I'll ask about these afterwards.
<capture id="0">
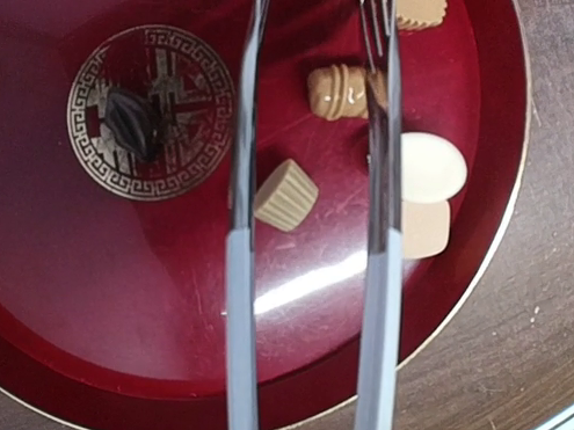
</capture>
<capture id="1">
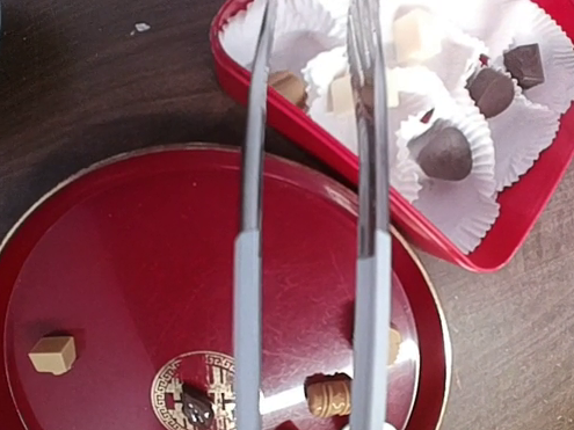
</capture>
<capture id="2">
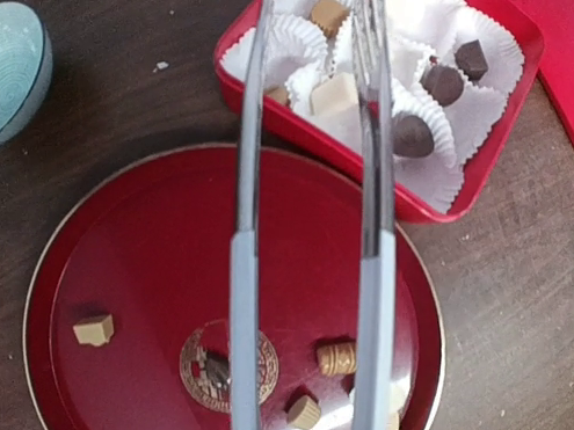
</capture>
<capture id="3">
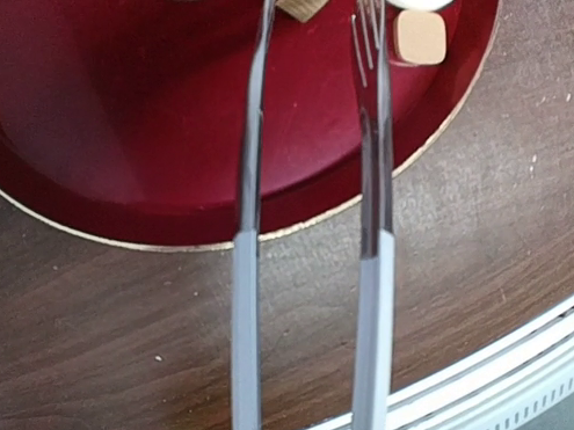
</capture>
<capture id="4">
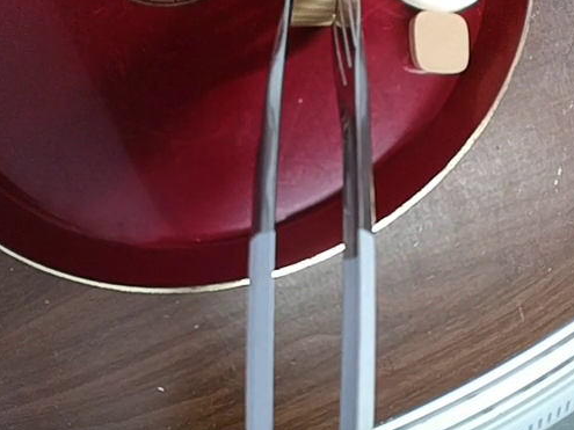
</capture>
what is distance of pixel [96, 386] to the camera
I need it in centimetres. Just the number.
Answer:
20.0
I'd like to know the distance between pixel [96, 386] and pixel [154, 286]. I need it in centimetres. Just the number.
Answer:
10.4
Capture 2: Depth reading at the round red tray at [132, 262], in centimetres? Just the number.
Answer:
25.8
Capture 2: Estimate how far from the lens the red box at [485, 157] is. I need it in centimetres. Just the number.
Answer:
23.6
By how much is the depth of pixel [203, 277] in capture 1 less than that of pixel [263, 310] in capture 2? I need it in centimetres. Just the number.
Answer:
4.9
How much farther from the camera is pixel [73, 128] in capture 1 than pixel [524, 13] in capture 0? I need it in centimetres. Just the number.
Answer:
5.1
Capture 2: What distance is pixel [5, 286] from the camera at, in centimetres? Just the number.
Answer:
25.3
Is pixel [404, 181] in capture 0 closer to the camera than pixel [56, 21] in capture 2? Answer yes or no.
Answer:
Yes
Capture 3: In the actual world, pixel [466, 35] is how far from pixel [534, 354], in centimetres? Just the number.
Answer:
25.1
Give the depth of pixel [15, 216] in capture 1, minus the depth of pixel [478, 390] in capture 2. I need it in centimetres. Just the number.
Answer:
-7.3
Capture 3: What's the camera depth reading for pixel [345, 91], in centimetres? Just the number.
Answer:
18.5
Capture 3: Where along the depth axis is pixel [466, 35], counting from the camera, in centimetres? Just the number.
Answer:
17.2
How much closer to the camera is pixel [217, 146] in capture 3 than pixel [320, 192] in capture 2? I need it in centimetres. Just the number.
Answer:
8.1
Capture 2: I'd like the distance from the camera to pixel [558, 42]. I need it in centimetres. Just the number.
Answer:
29.8
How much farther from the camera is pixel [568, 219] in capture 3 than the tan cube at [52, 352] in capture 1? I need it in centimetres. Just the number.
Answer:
4.4
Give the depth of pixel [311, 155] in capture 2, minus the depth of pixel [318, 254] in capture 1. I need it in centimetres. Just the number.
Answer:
4.3
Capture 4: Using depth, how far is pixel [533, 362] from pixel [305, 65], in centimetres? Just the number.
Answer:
26.0
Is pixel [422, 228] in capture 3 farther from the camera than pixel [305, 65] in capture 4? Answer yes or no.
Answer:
Yes
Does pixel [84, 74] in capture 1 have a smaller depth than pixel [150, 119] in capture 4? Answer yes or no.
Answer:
No
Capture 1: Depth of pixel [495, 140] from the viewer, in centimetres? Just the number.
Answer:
21.7
